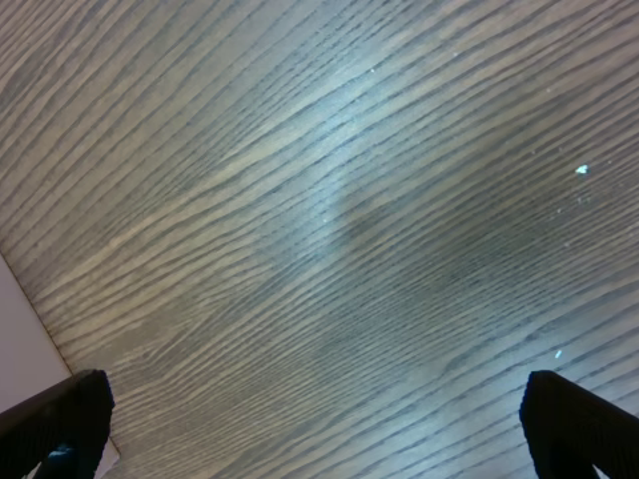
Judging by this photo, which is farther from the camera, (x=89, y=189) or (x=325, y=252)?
(x=89, y=189)

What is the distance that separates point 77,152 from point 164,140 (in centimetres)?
6.1

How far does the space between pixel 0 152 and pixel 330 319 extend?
240 millimetres

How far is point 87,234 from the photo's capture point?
0.902 ft

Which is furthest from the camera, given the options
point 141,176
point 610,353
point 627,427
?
point 141,176

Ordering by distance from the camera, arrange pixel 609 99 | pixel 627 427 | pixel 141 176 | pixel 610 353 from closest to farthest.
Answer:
1. pixel 627 427
2. pixel 609 99
3. pixel 610 353
4. pixel 141 176

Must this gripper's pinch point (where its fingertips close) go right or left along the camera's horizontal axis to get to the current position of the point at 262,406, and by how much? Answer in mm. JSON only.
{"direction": "left", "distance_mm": 34}

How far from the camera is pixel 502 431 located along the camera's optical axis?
0.25 meters

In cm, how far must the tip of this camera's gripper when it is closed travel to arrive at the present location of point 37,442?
5.1

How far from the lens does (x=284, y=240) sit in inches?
9.81

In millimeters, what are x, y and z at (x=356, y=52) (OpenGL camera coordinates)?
(19, 96, -221)

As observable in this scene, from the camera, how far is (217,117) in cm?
24.2

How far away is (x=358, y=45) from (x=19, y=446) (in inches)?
8.39

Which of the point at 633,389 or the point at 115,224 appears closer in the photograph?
the point at 633,389

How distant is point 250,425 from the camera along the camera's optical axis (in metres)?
0.28

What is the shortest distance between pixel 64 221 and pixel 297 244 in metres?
0.16

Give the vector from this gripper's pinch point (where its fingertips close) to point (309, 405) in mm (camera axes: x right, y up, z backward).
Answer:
(-4, -68, -173)

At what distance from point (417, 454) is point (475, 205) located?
0.502 ft

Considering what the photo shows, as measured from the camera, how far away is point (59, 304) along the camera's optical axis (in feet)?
0.95

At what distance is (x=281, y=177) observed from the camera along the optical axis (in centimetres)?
24.2

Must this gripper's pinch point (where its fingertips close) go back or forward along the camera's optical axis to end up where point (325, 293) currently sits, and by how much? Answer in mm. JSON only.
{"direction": "forward", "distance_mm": 156}

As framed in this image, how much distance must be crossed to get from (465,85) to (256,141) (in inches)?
4.44

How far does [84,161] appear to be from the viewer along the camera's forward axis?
264 millimetres

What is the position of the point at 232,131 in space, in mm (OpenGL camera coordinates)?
(-49, 61, -242)

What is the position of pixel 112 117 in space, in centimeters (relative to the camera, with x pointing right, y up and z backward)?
(-12.4, 7.3, -25.4)

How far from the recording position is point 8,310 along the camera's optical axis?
0.909 feet

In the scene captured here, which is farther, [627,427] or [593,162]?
[593,162]
